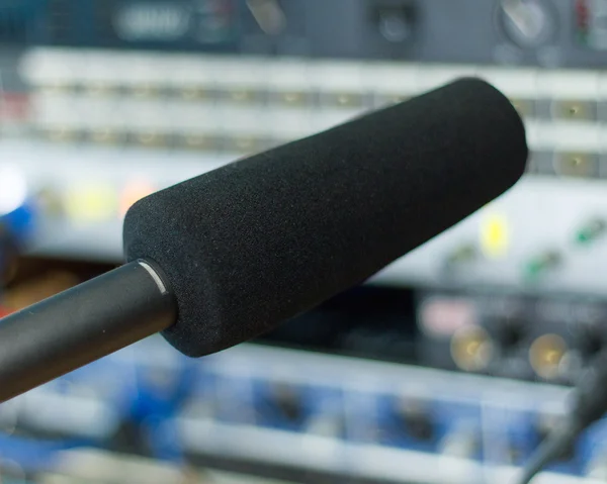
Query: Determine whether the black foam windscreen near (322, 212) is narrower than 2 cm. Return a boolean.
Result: False
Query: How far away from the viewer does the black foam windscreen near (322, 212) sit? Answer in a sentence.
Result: In this image, the depth of the black foam windscreen near (322, 212) is roughly 50.1 cm.
